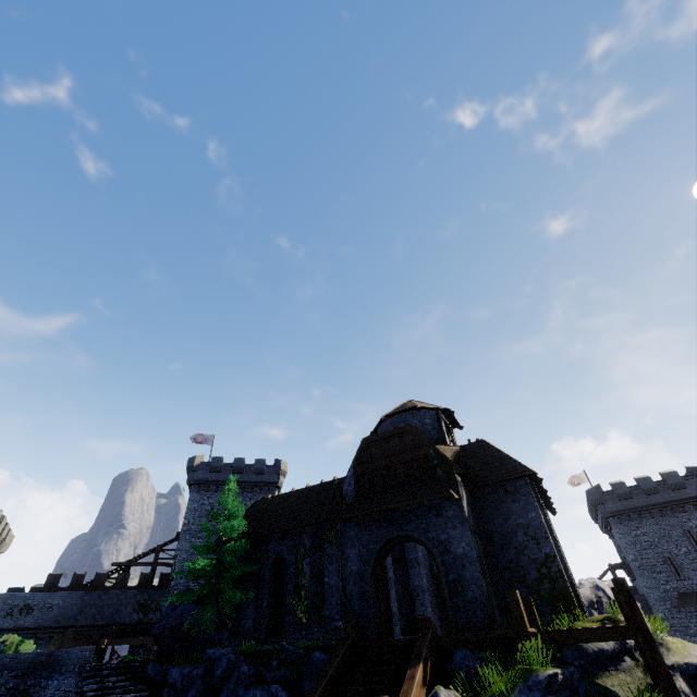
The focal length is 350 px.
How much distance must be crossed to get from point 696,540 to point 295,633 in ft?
137

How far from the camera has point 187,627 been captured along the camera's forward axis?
18.5 meters

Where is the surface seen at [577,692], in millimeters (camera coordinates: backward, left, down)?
(-9102, -5987, 8974)

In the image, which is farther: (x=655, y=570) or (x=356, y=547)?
(x=655, y=570)

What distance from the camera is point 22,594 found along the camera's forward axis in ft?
105

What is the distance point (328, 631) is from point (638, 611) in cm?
1453

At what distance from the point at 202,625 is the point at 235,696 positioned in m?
8.52

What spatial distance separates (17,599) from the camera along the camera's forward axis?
104 ft

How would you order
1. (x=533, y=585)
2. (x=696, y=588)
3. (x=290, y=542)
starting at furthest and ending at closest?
(x=696, y=588), (x=290, y=542), (x=533, y=585)

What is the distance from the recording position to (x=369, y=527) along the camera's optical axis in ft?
56.2

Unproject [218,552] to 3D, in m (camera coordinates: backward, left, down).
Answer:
(-21.72, 8.11, 12.73)

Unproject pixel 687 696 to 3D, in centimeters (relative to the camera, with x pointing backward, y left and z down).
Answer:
(-1051, -1023, 1049)

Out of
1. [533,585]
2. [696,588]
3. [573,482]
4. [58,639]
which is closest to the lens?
[533,585]

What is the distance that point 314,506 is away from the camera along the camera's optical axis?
23062 millimetres

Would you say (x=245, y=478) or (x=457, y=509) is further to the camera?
(x=245, y=478)

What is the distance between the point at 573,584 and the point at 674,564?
108ft

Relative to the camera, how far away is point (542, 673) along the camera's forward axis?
8.77 m

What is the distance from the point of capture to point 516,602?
10844mm

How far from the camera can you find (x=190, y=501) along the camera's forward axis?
130ft

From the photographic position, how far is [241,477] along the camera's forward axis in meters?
42.1

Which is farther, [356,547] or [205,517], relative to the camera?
[205,517]

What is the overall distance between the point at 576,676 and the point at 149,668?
16.8 m

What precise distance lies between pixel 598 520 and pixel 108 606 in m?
57.6
